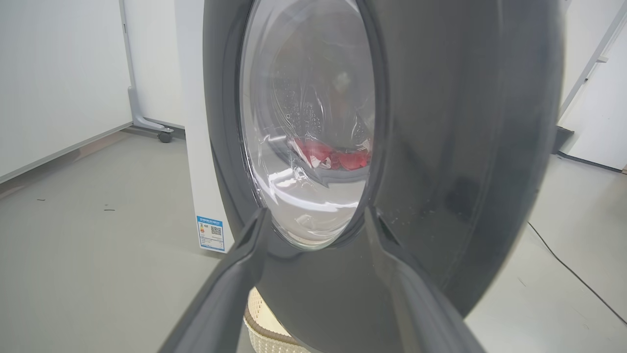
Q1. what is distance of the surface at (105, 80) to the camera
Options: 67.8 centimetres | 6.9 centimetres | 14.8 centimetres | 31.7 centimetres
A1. 67.8 centimetres

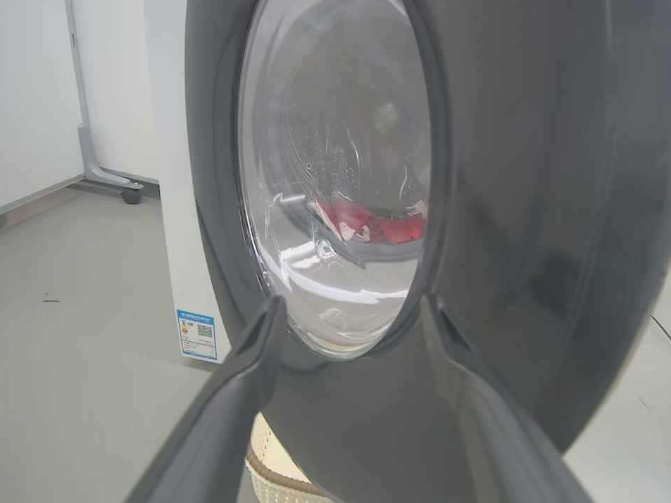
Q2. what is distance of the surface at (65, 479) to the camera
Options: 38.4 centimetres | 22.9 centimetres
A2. 38.4 centimetres

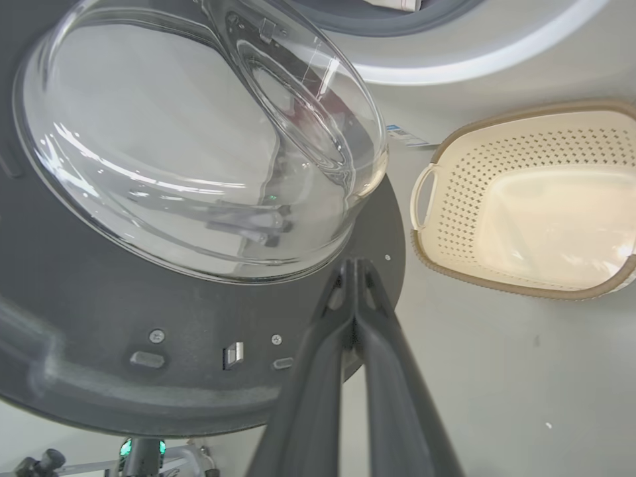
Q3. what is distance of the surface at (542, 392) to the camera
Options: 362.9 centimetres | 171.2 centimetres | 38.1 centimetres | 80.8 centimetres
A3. 38.1 centimetres

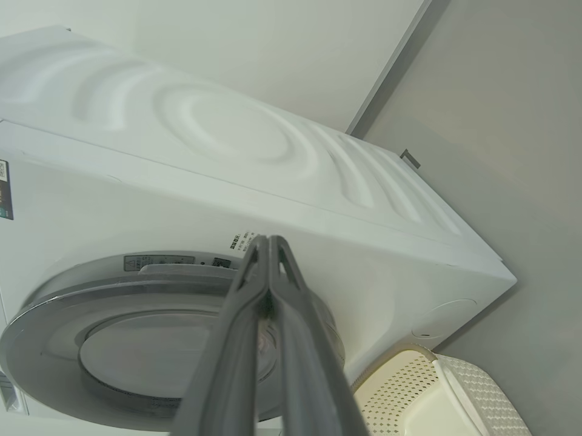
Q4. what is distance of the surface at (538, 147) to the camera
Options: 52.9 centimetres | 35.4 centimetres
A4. 52.9 centimetres

